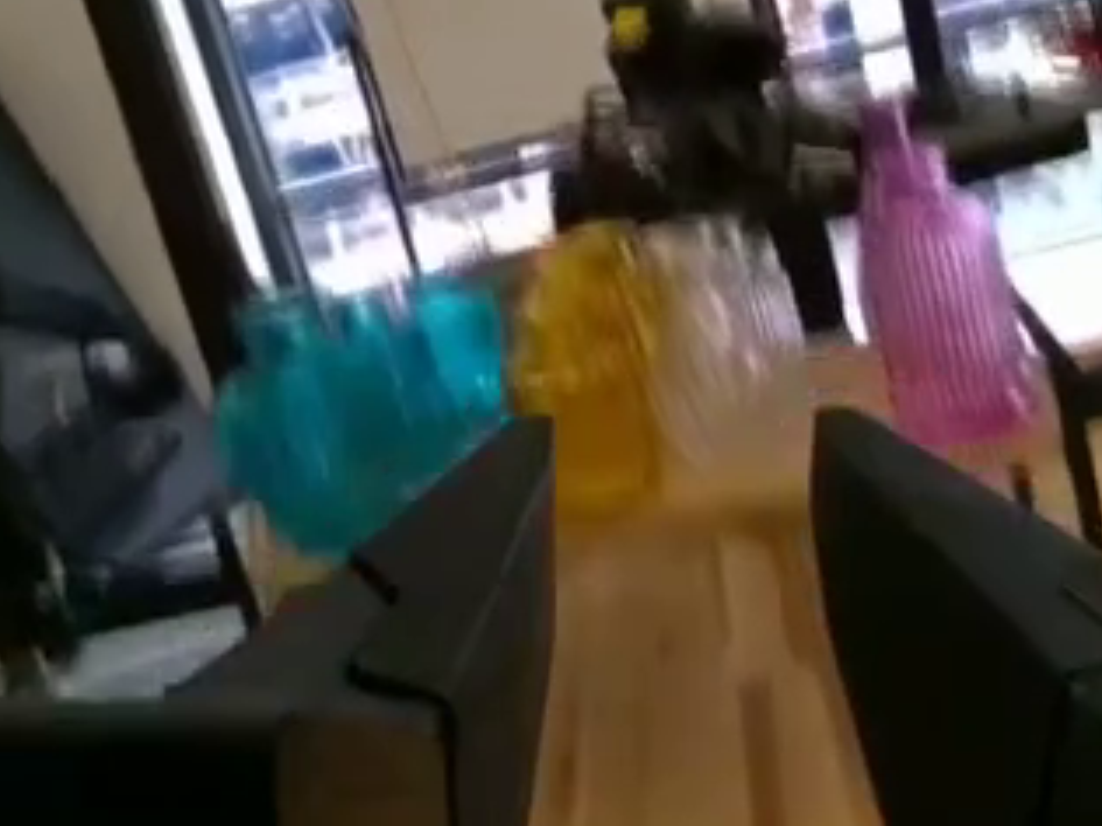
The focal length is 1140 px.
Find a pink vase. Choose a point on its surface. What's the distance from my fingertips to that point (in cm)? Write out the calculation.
Where the fingertips would meet: pixel (684, 460), depth ~ 10.9 cm
Pink vase: pixel (932, 264), depth ~ 49.4 cm
Ahead = object depth - fingertip depth = 49.4 - 10.9 = 38.5 cm
Right of the fingertips ~ 14.5 cm
Down from the fingertips ~ -1.9 cm
Straight-line distance = sqrt(ahead**2 + right**2 + down**2) = sqrt(38.5**2 + 14.5**2 + (-1.9)**2) = 41.2 cm
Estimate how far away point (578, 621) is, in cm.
73.0
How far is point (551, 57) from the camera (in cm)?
326.0
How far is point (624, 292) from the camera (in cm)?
56.7
